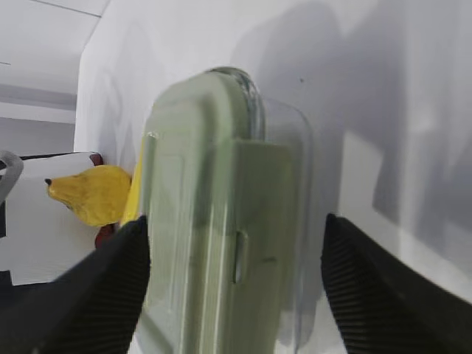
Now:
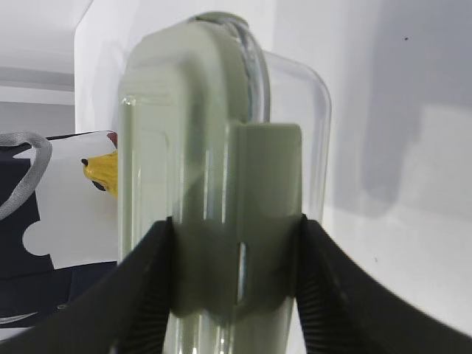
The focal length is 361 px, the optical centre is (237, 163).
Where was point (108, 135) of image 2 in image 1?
[91, 156]
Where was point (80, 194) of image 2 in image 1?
[48, 212]
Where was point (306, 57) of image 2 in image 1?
hidden
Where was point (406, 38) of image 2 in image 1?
[302, 80]
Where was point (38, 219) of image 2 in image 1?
[5, 235]
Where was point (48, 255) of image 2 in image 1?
[8, 271]
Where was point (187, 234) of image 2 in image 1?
moved
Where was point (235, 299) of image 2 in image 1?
moved
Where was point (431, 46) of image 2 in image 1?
[318, 88]
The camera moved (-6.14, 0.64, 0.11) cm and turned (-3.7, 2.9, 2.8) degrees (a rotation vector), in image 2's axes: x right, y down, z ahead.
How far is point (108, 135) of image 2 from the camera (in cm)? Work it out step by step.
In image 1: (91, 156)
Lens distortion: small
With the camera's turn undone = (91, 156) rotated by (3.7, -2.9, -2.8) degrees = (68, 140)
Parallax in x = 68 - 108 = -40 px
Pixels from centre = 68 - 237 = -169 px
Depth = (focal length * move right - pixels from centre * move ahead) / parallax = (361 * (-6.14) - (-169) * 0.11) / (-40) = (-2216.54 - (-18.59)) / (-40) = -2197.95 / (-40) = 54.9 cm
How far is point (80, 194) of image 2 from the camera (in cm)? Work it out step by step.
In image 1: (48, 212)
Lens distortion: small
With the camera's turn undone = (48, 212) rotated by (3.7, -2.9, -2.8) degrees = (28, 199)
Parallax in x = 28 - 80 = -52 px
Pixels from centre = 28 - 237 = -209 px
Depth = (focal length * move right - pixels from centre * move ahead) / parallax = (361 * (-6.14) - (-209) * 0.11) / (-52) = (-2216.54 - (-22.99)) / (-52) = -2193.55 / (-52) = 42.2 cm
